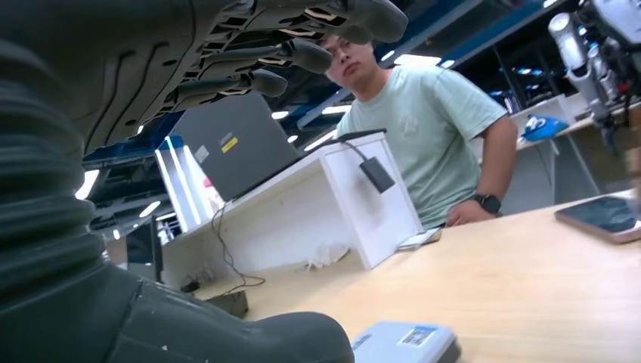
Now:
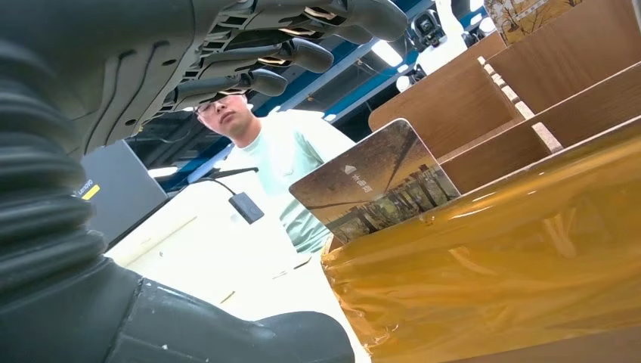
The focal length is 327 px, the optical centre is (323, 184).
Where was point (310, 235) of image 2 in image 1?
[429, 202]
